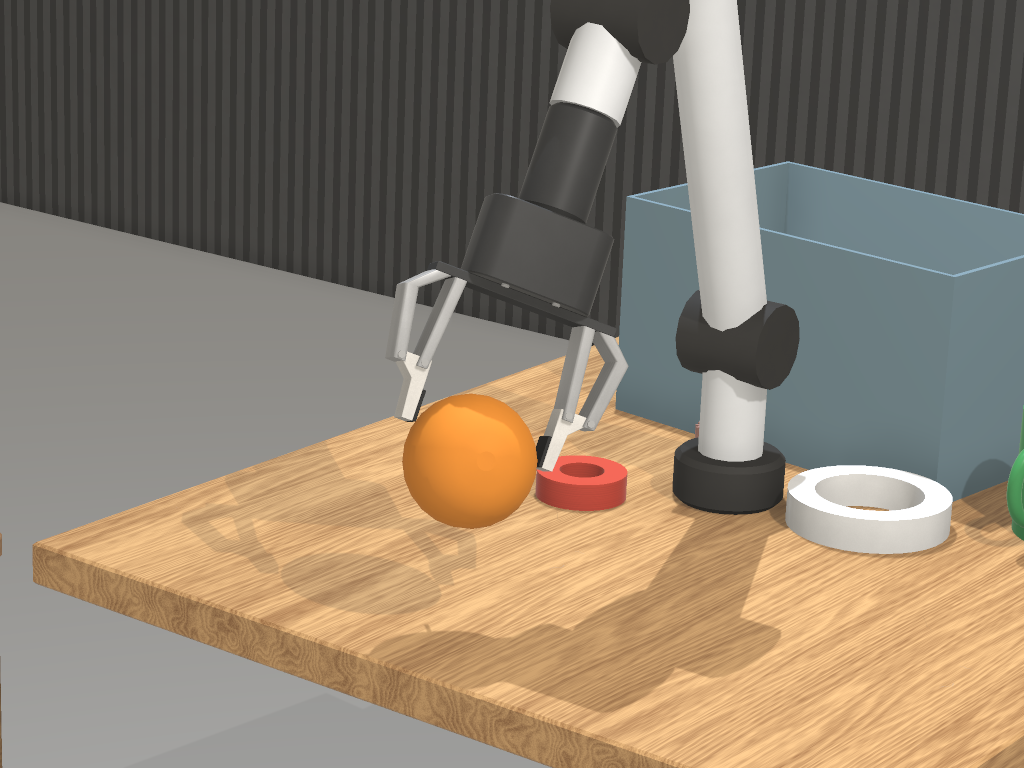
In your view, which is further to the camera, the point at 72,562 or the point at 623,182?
the point at 623,182

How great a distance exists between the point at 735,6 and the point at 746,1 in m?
3.147

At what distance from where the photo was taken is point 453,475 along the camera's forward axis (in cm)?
162.0

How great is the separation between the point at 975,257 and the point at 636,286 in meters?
0.264

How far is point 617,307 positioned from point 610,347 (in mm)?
3518

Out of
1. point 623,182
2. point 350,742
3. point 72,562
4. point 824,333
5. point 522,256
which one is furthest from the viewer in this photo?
point 623,182

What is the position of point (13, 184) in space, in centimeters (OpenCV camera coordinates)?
(-111.7, -44.7, 612.1)

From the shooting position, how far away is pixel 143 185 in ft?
19.280

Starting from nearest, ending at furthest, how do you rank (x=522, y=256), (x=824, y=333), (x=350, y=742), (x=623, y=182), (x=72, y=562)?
(x=522, y=256) → (x=72, y=562) → (x=824, y=333) → (x=350, y=742) → (x=623, y=182)

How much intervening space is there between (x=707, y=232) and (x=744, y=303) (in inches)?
2.35

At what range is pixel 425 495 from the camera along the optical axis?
1633 mm

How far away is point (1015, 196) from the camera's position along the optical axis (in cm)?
463.8

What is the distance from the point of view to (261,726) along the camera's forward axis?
352.5 cm

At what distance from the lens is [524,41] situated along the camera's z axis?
204.14 inches

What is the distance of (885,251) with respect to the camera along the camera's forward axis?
7.096 feet

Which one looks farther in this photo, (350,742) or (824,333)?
(350,742)

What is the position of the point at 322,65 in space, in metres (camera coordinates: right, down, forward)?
(-0.382, -0.641, 5.500)

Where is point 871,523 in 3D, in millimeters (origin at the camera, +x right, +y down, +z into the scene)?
(242, 94, 1837)

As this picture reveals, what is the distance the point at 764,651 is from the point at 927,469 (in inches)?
12.24

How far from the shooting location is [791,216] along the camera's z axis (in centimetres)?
222.1

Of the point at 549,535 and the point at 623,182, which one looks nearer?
the point at 549,535

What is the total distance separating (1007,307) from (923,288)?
0.078 m

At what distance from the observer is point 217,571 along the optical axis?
1765mm
